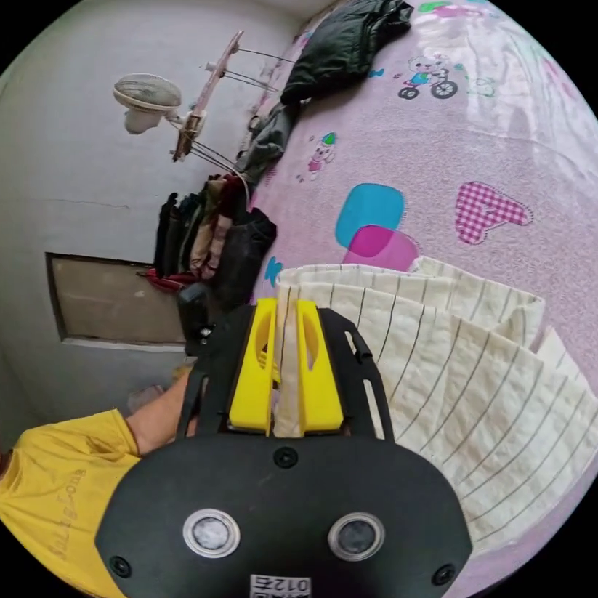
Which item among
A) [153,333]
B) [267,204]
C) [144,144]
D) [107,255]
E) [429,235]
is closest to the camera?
[429,235]

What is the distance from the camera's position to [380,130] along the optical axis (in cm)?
30.4

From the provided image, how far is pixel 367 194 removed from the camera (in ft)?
1.08

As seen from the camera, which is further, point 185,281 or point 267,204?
point 185,281

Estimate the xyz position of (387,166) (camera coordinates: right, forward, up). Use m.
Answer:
(0.158, 0.295, 0.227)

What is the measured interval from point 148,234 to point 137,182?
39.2 centimetres

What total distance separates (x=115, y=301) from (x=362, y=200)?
2.00m

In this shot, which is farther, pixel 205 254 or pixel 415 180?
pixel 205 254

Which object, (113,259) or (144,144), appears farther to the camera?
(113,259)

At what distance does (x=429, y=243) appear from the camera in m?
0.24

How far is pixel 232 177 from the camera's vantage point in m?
0.87

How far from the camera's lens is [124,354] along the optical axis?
5.103ft

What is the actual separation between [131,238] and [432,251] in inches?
67.73

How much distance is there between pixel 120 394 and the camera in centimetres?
165.6

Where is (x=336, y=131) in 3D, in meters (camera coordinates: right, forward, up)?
(0.103, 0.407, 0.416)

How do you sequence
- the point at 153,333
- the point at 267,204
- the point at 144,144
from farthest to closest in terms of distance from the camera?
the point at 153,333 > the point at 144,144 > the point at 267,204

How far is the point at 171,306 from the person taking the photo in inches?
65.20

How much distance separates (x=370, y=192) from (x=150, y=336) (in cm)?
220.8

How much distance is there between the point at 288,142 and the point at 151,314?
1804 millimetres

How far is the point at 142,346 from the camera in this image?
1668 millimetres

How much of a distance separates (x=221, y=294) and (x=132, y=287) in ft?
4.31

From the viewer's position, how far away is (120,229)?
3.511 feet

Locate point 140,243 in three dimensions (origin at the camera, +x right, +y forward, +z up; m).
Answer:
(-1.176, 1.208, 0.426)
